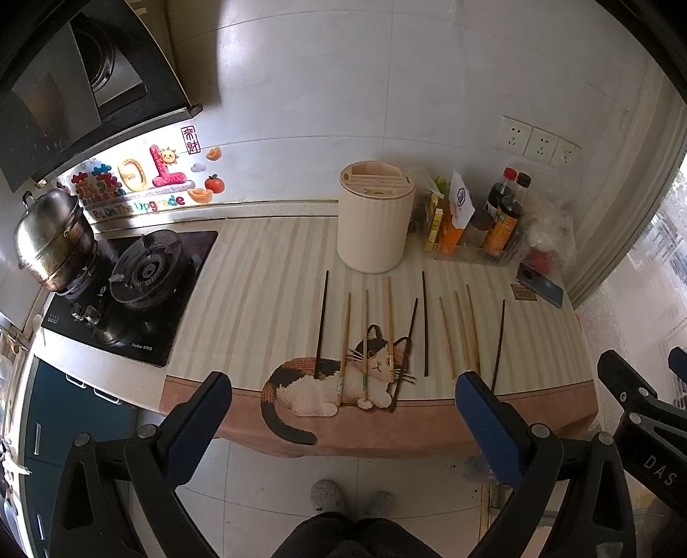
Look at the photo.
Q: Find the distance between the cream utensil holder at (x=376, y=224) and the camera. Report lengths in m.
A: About 0.443 m.
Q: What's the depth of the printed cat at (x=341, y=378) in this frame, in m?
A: About 0.411 m.
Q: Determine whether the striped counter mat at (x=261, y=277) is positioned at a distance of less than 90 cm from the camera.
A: Yes.
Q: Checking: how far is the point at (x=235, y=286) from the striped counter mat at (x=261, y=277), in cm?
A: About 5.9 cm.
